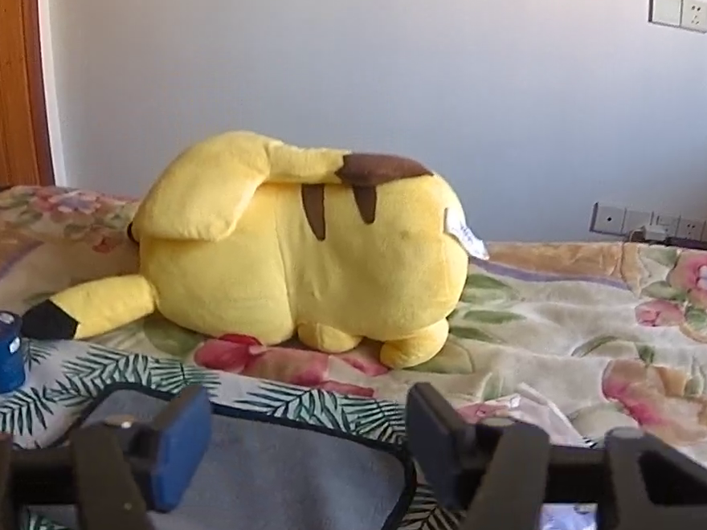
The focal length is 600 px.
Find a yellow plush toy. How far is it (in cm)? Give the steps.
Pixel: (261, 238)
Endpoints: (250, 335), (267, 138)
Size in the image = sqrt((267 - 250)^2 + (335 - 138)^2) = 198 px
Physical size ≈ 21.5 cm
Depth = focal length * physical size / size in the image = 600 * 21.5 / 198 = 65.2 cm
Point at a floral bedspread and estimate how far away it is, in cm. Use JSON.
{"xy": [690, 347], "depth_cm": 61.2}
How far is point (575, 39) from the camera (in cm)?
131.4
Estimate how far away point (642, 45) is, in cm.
126.1
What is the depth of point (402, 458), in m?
0.462
